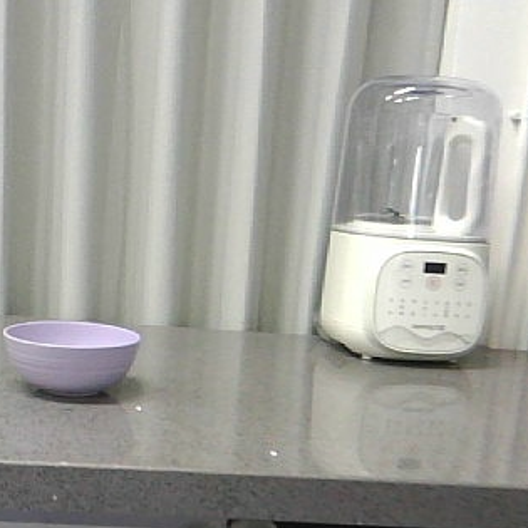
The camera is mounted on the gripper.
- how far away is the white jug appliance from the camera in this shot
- ~41.7 inches
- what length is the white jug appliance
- ~14.3 inches
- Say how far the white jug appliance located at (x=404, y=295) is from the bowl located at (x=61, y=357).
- ~19.1 inches
